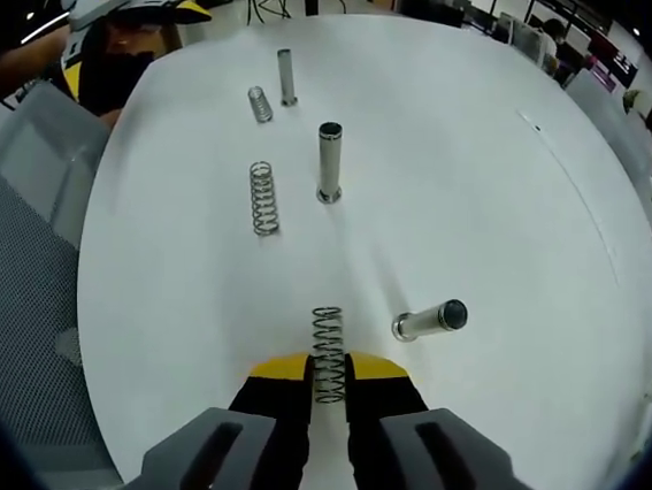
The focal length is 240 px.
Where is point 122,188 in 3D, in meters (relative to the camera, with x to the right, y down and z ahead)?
(-0.198, -0.057, 0.172)

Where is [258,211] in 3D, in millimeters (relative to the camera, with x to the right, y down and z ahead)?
(-45, -23, 158)

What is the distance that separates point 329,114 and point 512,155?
0.200 metres

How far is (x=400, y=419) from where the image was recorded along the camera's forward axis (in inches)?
2.30

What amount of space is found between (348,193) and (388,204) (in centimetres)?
2.8

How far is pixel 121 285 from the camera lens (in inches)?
5.30

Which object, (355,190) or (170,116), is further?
(170,116)

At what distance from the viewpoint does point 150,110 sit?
0.743ft

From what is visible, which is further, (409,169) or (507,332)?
(409,169)

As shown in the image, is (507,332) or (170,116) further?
(170,116)

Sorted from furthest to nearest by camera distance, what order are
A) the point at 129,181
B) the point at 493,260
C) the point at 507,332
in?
the point at 129,181, the point at 493,260, the point at 507,332

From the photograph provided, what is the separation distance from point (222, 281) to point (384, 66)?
320 millimetres

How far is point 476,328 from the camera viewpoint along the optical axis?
0.420ft

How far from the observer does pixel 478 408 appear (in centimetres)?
10.6

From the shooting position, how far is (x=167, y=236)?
0.497 ft

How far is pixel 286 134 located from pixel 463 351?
0.210 metres

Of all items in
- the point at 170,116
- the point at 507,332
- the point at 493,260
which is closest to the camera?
the point at 507,332

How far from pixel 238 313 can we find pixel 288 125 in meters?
0.159

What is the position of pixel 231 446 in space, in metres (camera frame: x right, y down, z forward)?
(-0.024, 0.053, 0.044)

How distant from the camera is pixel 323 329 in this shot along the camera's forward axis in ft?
0.425

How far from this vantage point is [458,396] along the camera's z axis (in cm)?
11.1

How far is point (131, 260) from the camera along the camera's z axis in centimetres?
14.3

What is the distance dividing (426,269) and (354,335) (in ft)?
0.197
